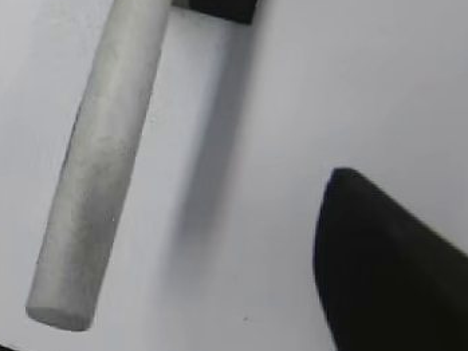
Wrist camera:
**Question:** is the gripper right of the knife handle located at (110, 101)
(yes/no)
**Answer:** Yes.

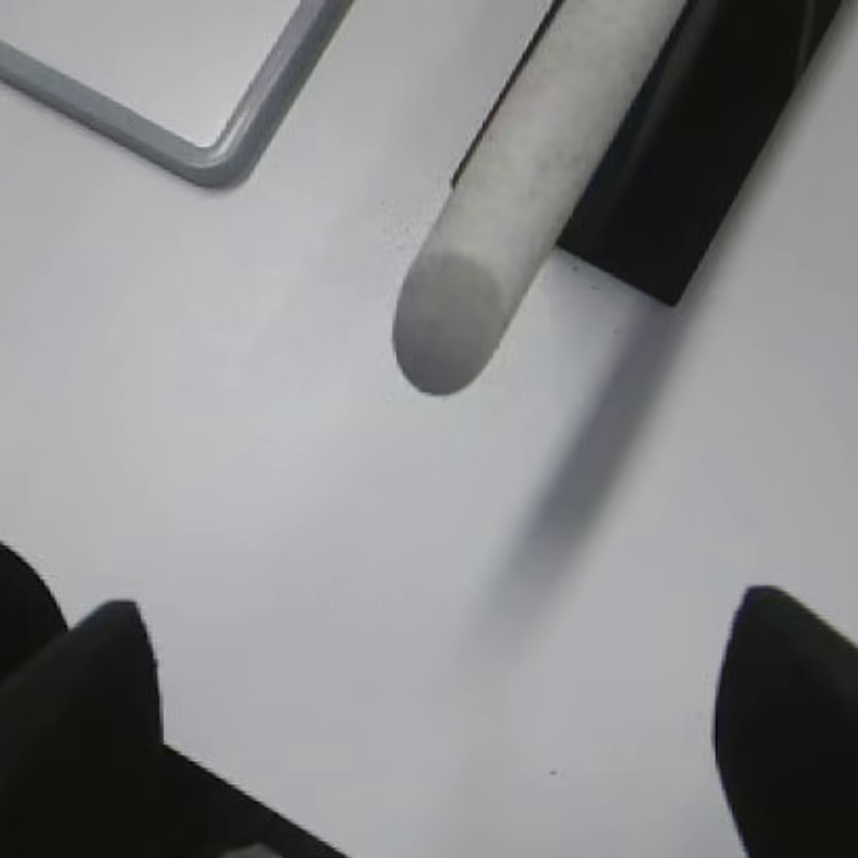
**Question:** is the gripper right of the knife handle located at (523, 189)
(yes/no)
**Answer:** No.

